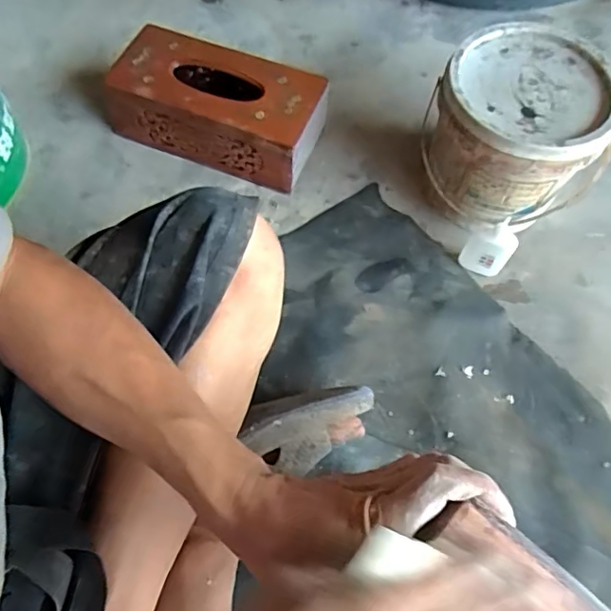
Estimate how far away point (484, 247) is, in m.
0.66
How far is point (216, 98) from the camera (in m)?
0.69
